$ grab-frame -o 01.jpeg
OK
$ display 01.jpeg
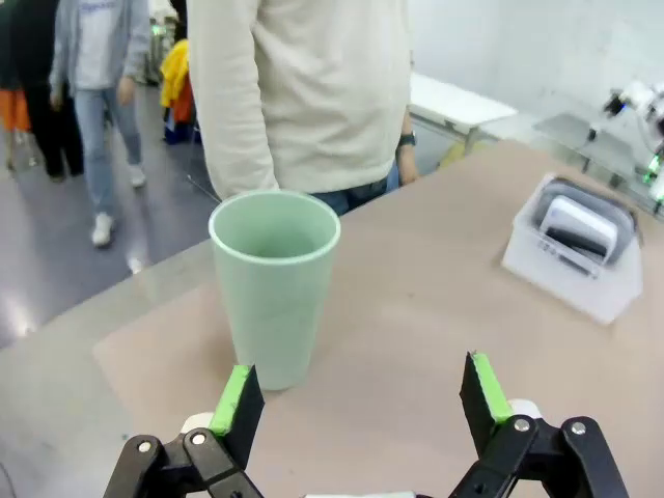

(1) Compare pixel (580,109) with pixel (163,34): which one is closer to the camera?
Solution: Pixel (580,109)
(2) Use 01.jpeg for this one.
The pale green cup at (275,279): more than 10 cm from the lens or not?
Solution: Yes
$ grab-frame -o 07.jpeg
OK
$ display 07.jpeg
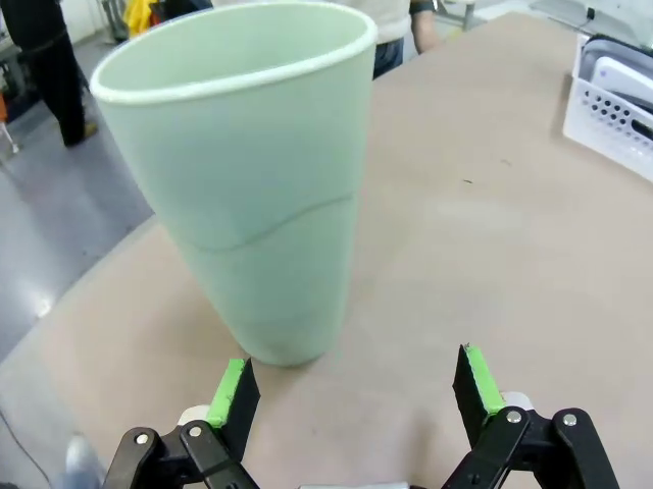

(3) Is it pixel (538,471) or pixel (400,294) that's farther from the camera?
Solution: Pixel (400,294)
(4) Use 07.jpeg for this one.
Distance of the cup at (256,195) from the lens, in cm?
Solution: About 9.3 cm
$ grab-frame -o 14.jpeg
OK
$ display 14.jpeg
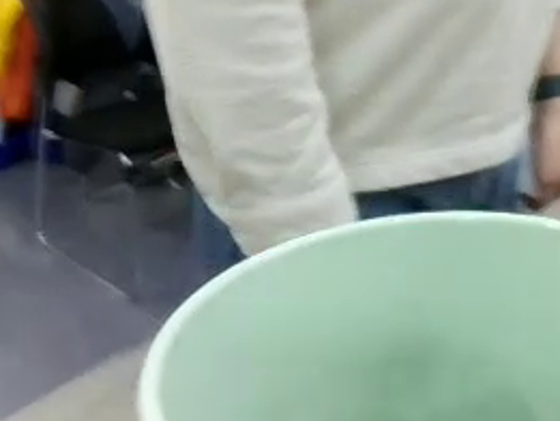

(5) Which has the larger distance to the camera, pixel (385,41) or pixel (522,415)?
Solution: Pixel (385,41)
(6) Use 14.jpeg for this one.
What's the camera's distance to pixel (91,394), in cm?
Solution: About 167.4 cm
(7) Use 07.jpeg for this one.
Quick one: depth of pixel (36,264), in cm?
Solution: About 138.2 cm
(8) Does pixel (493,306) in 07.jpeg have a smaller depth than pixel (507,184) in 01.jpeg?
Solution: Yes
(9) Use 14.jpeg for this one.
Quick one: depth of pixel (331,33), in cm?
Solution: About 55.9 cm
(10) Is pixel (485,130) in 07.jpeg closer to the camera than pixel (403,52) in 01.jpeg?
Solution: Yes
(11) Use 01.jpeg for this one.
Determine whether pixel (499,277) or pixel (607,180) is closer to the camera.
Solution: Pixel (499,277)
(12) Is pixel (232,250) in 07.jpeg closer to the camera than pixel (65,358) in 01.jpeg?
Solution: Yes
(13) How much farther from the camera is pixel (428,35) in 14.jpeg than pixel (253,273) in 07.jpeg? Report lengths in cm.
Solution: 44.5 cm
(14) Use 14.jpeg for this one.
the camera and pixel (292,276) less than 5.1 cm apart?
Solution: No
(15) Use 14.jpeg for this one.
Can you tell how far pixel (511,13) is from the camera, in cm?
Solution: About 58.9 cm
